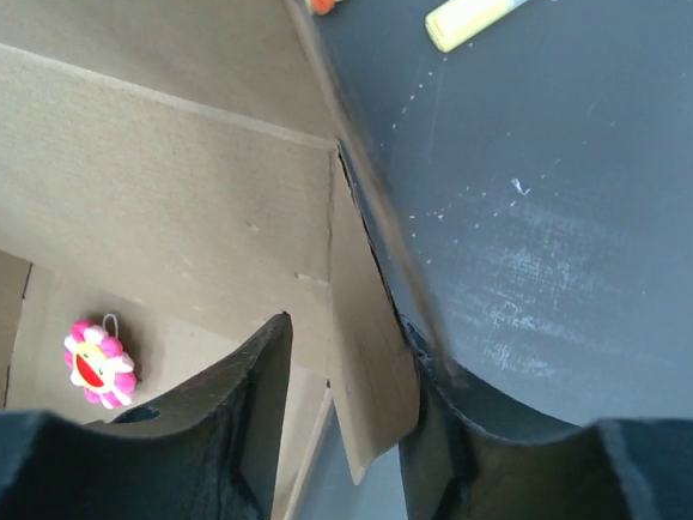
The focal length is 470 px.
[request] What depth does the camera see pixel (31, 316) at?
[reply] Close to 361 millimeters.
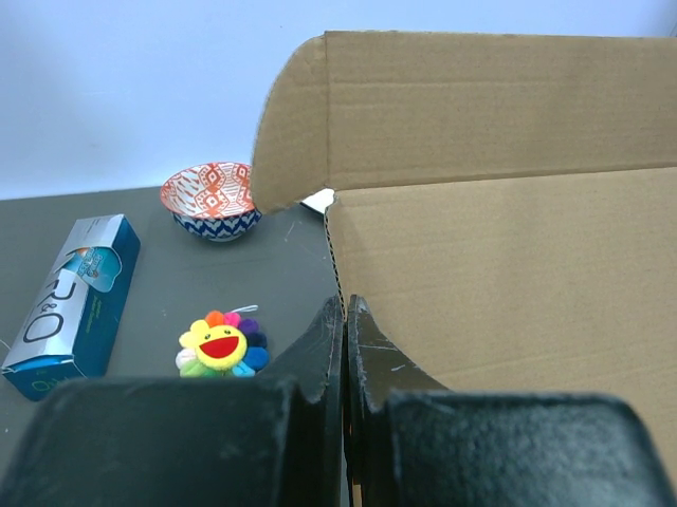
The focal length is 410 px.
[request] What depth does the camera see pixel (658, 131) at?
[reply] Close to 198 millimeters.
